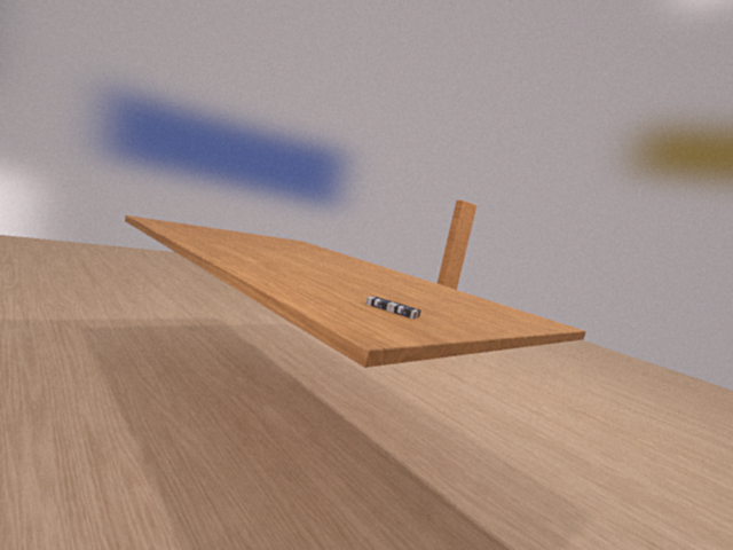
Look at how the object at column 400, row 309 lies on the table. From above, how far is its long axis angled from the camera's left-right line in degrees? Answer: 28 deg
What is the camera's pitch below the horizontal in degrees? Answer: 7 deg
